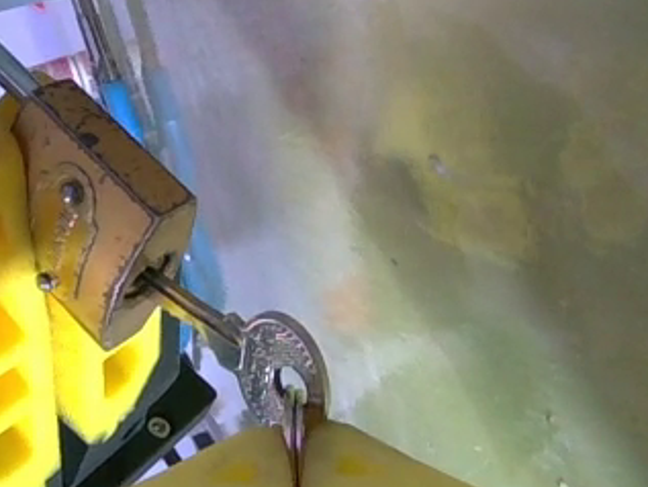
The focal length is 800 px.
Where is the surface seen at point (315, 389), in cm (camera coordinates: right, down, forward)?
(-0.1, 1.6, 9.1)

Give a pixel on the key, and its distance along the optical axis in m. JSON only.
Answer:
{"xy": [270, 369], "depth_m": 0.094}

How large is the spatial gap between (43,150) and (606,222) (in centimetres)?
7.0

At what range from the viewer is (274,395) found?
0.095 metres

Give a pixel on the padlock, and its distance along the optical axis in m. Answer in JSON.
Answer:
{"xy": [107, 211], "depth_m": 0.097}

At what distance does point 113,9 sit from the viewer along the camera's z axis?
260mm

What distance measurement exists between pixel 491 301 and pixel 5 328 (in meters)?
0.068

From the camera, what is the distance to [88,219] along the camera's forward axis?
100 mm

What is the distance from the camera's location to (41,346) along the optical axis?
11.9 centimetres

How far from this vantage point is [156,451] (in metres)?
0.170

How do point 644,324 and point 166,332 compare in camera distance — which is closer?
point 644,324

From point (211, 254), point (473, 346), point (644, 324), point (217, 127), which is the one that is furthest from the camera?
point (211, 254)

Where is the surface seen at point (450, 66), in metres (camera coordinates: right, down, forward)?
(0.012, -0.017, 0.076)

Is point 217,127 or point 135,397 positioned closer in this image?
point 135,397

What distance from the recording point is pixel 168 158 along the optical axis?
10.53 inches

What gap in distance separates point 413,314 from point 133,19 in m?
0.163

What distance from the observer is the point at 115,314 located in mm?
105

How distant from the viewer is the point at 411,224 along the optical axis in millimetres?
98
